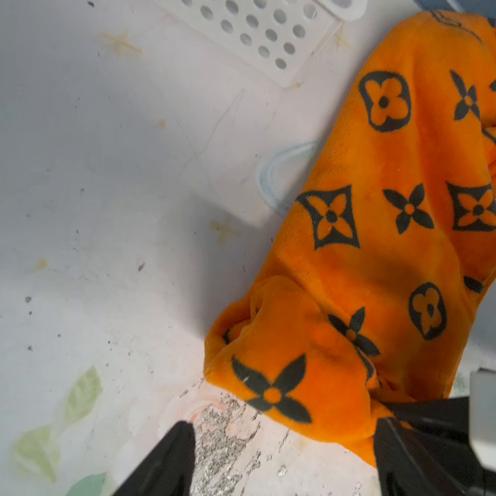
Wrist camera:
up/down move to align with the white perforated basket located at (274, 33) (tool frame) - 5.2 in up
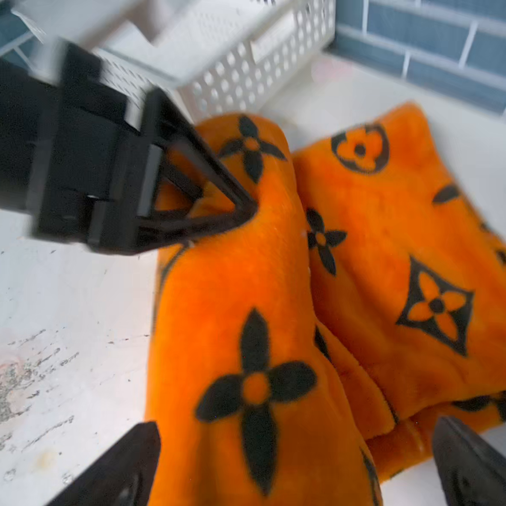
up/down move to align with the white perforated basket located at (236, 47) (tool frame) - 5.4 in up
